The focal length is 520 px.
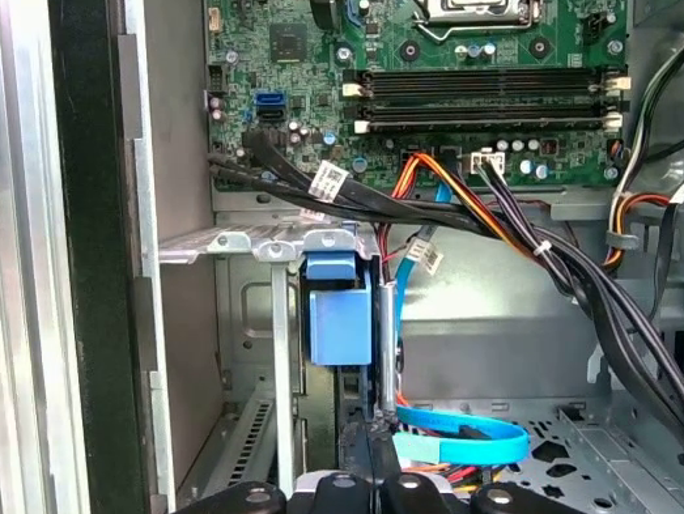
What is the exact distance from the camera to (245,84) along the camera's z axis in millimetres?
302

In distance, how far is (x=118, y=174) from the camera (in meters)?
0.156

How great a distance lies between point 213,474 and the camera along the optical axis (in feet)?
0.821

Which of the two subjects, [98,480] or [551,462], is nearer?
[98,480]

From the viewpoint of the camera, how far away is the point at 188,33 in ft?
0.889

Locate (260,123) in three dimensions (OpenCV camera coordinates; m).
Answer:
(-0.048, -0.079, 0.304)

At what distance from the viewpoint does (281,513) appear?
104 mm

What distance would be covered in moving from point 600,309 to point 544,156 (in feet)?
0.350

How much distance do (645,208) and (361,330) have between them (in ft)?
0.626

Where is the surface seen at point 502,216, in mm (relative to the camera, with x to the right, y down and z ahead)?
(82, -21, 263)

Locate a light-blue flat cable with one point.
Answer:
[493,451]

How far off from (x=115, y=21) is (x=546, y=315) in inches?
11.59

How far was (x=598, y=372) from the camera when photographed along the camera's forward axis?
280 mm

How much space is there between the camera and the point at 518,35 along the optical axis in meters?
0.296

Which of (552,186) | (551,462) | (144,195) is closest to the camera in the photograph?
(144,195)

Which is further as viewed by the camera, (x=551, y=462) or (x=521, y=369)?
(x=521, y=369)

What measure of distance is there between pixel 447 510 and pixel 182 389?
0.602 ft

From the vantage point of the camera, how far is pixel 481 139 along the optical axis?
0.984 ft
